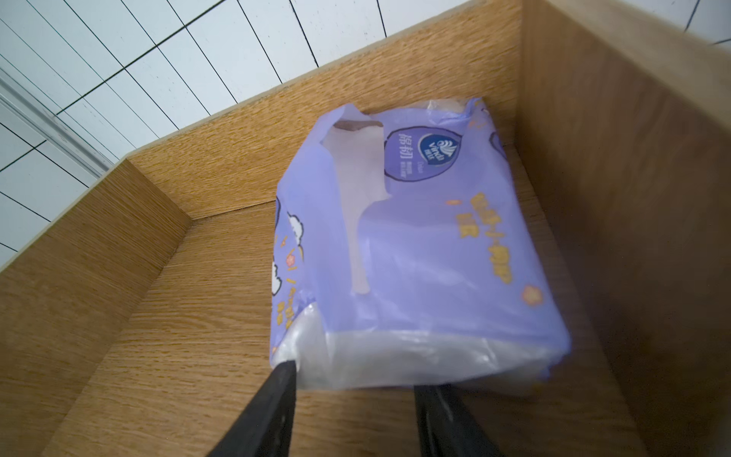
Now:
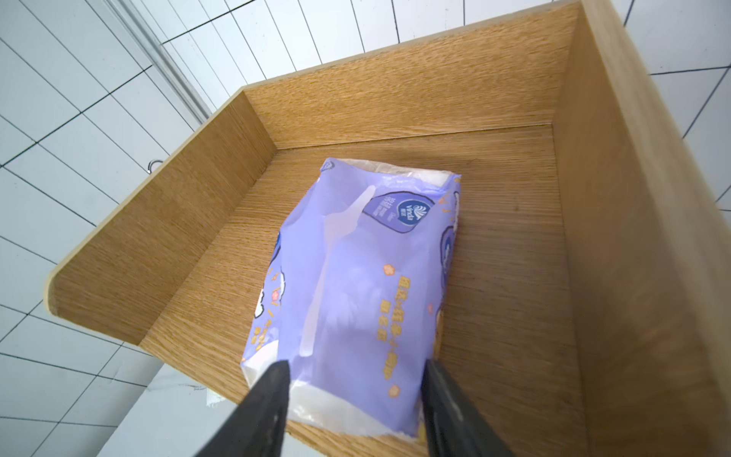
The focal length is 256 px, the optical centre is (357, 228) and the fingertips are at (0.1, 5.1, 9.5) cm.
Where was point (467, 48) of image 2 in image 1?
[391, 66]
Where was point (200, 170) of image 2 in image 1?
[54, 282]
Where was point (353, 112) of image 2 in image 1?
[271, 164]
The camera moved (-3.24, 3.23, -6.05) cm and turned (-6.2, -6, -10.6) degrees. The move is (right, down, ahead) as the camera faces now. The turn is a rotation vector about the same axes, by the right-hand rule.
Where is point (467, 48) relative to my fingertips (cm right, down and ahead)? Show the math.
In image 1: (391, 66)
Lens distortion: small, but non-square pixels can throw off triangulation
Estimated depth ≈ 19.0 cm
Right of the camera ≈ 8.2 cm
Down from the camera ≈ -12.5 cm
Offset = (right, down, depth) - fingertips = (8.2, -12.5, 19.0) - (0.1, 5.1, 9.5) = (8.1, -17.6, 9.5) cm
Between the fingers? no
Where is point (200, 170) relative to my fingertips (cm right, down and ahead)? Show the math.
In image 1: (54, 282)
Lens distortion: small
With the camera's turn undone = (54, 282) rotated by (6.2, 6, 10.6) degrees = (111, 202)
Parallax in x = 111 - 200 = -89 px
Pixels from centre = 111 - 357 = -246 px
Depth = (focal length × move right - pixels from centre × move ahead) / parallax = (256 × (-3.24) - (-246) × (-6.05)) / (-89) = (-829.44 - 1488.3) / (-89) = -2317.74 / (-89) = 26.0 cm
Right of the camera ≈ -16.0 cm
Down from the camera ≈ -5.5 cm
Offset = (right, down, depth) - fingertips = (-16.0, -5.5, 26.0) - (0.1, 5.1, 9.5) = (-16.1, -10.6, 16.5) cm
Between the fingers? no
